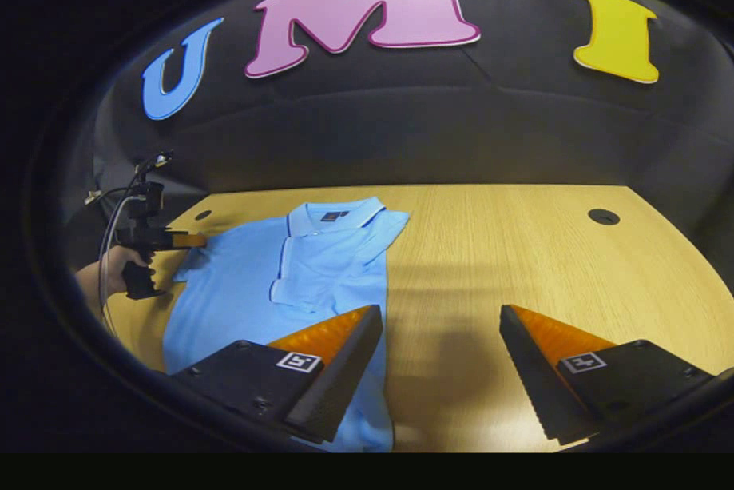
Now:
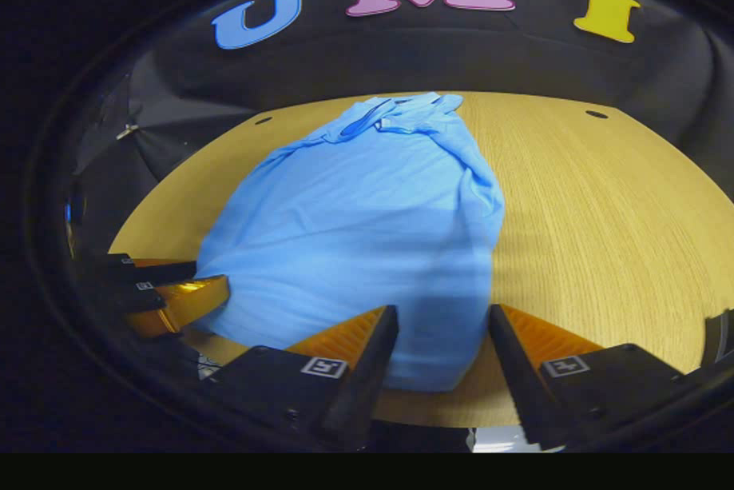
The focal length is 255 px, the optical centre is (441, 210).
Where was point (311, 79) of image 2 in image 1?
[245, 164]
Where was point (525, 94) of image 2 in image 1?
[505, 182]
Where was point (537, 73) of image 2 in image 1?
[521, 149]
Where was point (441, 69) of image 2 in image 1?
[386, 155]
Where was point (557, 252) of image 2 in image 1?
out of view
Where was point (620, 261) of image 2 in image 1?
out of view
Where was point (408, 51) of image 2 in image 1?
[339, 132]
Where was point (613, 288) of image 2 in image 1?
out of view
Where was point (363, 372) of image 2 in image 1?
on the gripper
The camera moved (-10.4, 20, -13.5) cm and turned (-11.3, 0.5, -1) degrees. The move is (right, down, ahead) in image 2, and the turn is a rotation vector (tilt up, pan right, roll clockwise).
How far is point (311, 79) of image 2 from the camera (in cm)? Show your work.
Match in image 1: (245, 164)
Lens distortion: too large to triangulate
Depth by eye ≈ 56.9 cm
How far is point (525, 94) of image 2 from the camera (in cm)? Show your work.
Match in image 1: (505, 182)
Lens distortion: too large to triangulate
Depth by eye ≈ 60.2 cm
